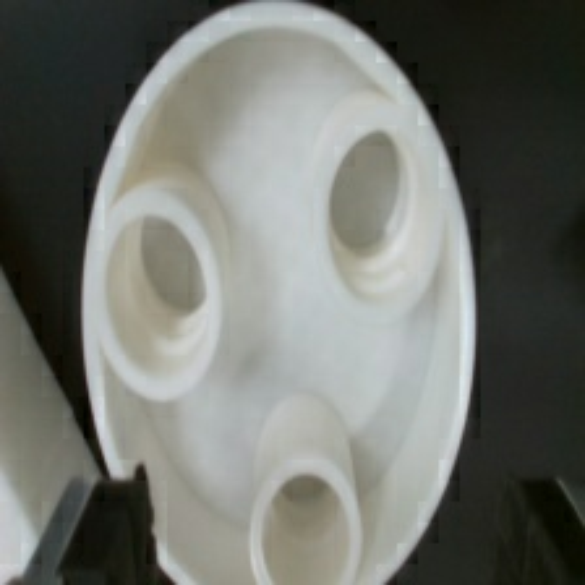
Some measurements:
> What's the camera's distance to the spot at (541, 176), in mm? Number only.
130
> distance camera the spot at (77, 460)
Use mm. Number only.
142
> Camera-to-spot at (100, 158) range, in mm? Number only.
127
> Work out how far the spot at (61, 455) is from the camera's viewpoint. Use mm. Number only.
137
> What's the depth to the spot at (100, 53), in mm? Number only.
121
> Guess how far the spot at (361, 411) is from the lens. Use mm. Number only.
133
